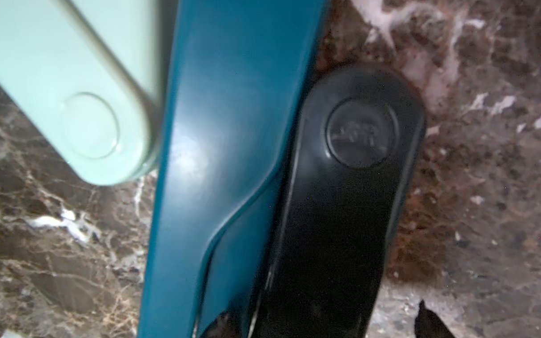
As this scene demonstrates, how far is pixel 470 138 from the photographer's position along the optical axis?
0.274 ft

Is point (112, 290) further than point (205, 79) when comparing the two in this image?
Yes

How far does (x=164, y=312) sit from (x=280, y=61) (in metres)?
0.077

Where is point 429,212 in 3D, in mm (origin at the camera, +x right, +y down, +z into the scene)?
(54, 14, 94)

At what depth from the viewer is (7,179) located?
14.0cm

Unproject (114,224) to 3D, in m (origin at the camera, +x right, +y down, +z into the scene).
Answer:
(-0.060, 0.020, 0.132)

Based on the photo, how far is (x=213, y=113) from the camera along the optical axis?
0.075 m

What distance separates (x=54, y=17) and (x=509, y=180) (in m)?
0.134

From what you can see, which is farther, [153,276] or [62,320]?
[62,320]

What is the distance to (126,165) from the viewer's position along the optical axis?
0.294ft

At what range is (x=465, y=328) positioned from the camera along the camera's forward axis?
102mm

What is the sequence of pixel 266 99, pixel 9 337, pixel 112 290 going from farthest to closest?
pixel 9 337
pixel 112 290
pixel 266 99

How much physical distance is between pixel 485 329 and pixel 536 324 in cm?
1.7

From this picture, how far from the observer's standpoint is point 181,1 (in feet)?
0.232

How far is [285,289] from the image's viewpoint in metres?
0.082

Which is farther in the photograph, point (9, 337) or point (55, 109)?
point (9, 337)

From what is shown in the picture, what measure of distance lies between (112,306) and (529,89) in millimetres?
176

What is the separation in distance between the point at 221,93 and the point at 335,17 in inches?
1.65

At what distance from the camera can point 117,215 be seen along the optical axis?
0.427 feet

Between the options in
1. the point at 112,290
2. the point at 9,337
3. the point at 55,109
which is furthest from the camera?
the point at 9,337

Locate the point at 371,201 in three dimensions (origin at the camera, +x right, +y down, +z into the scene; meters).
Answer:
(0.024, 0.007, 0.068)

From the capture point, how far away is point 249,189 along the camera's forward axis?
0.256 ft

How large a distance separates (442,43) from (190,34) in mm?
69
